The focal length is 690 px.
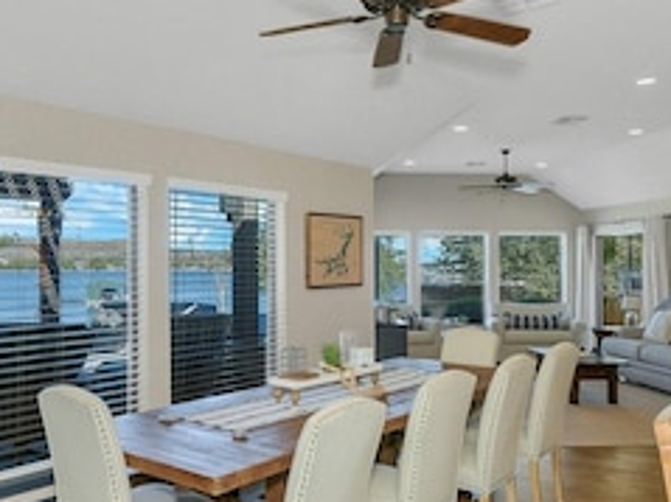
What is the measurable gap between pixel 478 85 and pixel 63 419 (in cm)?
427

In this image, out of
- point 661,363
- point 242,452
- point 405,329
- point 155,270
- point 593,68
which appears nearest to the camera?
point 242,452

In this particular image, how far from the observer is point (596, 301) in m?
10.1

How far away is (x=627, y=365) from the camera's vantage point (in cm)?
799

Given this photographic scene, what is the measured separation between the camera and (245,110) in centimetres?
471

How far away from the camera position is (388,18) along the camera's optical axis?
2.73 metres

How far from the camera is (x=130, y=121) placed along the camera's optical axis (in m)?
4.27

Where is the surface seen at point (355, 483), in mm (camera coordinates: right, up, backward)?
(61, -780, -2212)

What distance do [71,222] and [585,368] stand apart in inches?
202

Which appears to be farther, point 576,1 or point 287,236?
point 287,236

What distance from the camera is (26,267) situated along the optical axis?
373 cm

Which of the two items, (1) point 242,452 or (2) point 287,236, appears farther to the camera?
(2) point 287,236

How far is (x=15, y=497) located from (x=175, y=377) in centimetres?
128

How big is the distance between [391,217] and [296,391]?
7.02 meters

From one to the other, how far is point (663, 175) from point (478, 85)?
13.0 feet

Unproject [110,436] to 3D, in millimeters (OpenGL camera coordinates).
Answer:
(-739, -616, -2188)

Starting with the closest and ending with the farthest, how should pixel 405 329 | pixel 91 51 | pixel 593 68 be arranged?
1. pixel 91 51
2. pixel 593 68
3. pixel 405 329

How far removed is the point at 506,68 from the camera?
5.14 metres

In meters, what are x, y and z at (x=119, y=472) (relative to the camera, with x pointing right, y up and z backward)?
(-0.72, -0.74, -2.20)

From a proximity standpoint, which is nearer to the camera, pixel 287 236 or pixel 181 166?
pixel 181 166

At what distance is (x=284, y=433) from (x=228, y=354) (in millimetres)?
2413

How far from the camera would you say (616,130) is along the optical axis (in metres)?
7.45

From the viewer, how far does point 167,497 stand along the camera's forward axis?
2630 millimetres
